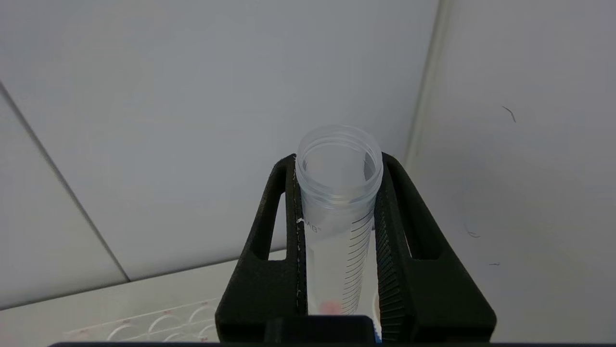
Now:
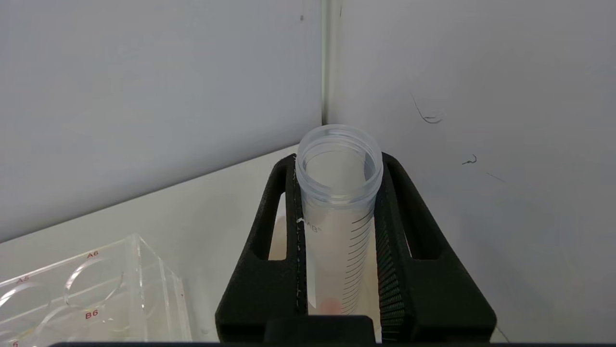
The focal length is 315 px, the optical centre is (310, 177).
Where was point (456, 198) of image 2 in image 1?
[490, 285]
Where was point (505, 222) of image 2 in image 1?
[519, 304]
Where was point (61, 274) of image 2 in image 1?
hidden
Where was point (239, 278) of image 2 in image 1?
on the gripper
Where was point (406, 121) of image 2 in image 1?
[459, 231]
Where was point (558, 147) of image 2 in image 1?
[543, 266]
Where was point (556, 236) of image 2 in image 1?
[545, 314]
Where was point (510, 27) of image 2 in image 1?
[519, 204]
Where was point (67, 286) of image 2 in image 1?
hidden
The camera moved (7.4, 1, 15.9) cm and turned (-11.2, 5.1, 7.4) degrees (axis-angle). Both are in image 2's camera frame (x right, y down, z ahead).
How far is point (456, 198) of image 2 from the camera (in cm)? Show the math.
Match in image 1: (490, 285)
Lens distortion: small
With the camera's turn undone = (490, 285) rotated by (11.2, -5.1, -7.4) degrees = (456, 197)
Disparity in y = 197 - 198 = -1 px, too small to triangulate
Depth by eye ≈ 20.3 cm
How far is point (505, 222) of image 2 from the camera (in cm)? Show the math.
Match in image 1: (519, 304)
Lens distortion: small
With the camera's turn undone = (519, 304) rotated by (11.2, -5.1, -7.4) degrees = (481, 209)
Disparity in x = 481 - 505 = -24 px
Pixels from centre = 481 - 310 = 171 px
Depth = (focal length * move right - pixels from centre * move ahead) / disparity = (315 * 7.4 - 171 * 15.9) / (-24) = (2331 - 2718.9) / (-24) = -387.9 / (-24) = 16.2 cm
